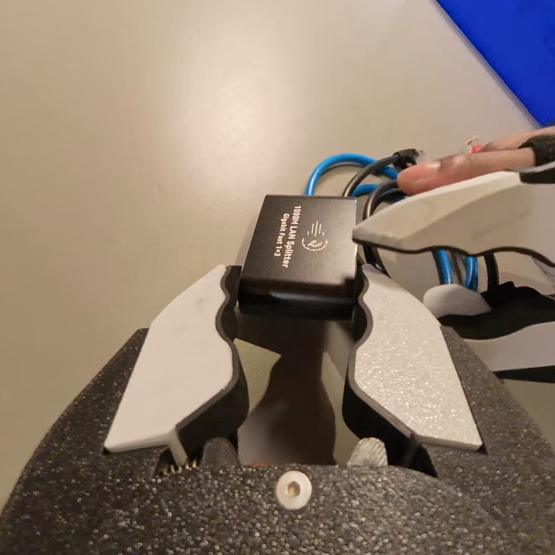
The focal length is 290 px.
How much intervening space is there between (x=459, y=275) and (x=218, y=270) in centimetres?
19.9

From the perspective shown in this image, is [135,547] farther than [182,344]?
No

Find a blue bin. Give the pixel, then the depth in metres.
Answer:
(536, 28), 0.350 metres

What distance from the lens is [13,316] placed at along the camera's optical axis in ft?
0.406

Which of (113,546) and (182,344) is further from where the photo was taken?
(182,344)

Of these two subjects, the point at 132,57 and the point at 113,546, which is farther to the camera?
the point at 132,57

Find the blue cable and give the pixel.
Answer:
(445, 266)

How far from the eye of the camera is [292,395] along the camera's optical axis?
0.149m

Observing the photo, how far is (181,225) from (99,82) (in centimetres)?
9.6

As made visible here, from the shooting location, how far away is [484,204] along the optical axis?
3.66 inches

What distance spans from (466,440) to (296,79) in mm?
267

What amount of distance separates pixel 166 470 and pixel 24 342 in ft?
0.326

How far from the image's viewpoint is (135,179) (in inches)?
6.44

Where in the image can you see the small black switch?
(298,244)

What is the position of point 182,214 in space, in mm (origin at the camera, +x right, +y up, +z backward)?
(-51, 34, -165)

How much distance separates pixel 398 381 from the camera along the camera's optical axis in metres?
0.070

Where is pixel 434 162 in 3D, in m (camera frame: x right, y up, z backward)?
(0.065, 0.047, -0.119)

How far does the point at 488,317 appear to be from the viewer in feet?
0.415

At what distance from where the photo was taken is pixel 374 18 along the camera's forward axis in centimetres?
32.5

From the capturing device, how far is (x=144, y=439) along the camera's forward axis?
61 mm
